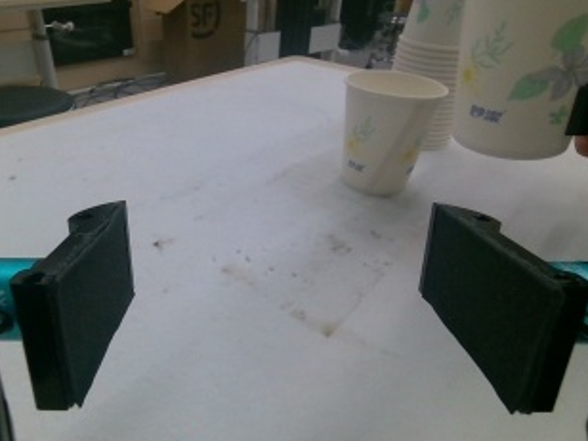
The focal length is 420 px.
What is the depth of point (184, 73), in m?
2.60
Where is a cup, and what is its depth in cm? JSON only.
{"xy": [394, 98], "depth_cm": 27.7}
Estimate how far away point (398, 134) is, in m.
0.29
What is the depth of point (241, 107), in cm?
49.2
